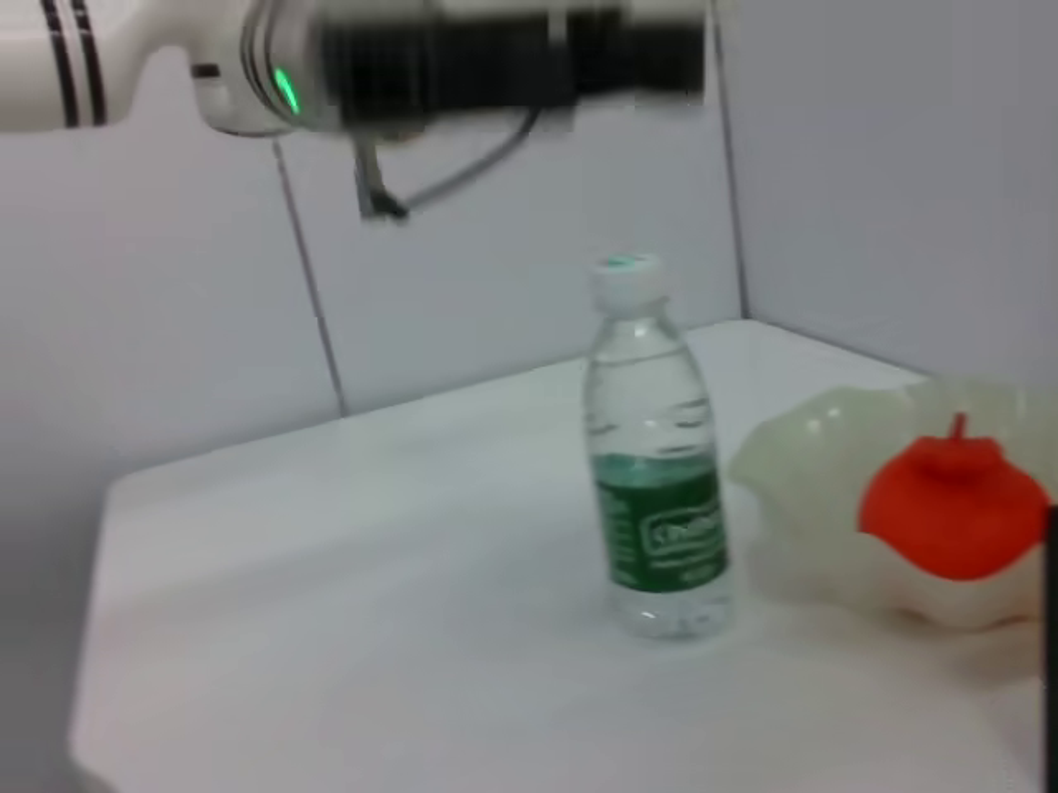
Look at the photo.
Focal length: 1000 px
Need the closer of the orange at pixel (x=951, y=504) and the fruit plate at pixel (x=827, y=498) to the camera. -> orange
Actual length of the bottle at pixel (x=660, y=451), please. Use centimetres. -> 17.8
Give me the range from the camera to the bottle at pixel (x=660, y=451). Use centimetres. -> 43.8
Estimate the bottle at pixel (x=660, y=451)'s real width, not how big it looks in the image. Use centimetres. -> 5.8
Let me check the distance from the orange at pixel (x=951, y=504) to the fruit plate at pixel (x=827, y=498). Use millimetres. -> 103
